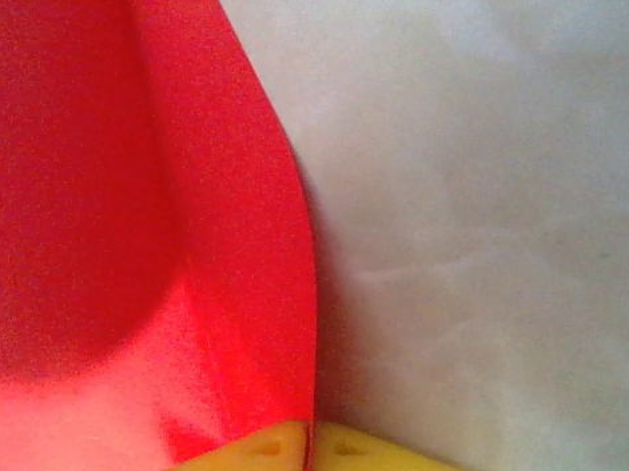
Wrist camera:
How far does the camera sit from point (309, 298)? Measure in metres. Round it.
0.08 m

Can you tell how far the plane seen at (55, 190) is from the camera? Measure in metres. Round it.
0.10 m

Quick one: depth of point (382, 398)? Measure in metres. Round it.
0.08 m

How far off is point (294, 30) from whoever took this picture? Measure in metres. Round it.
0.07 m

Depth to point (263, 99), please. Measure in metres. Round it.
0.08 m

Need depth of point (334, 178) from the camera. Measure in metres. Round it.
0.08 m

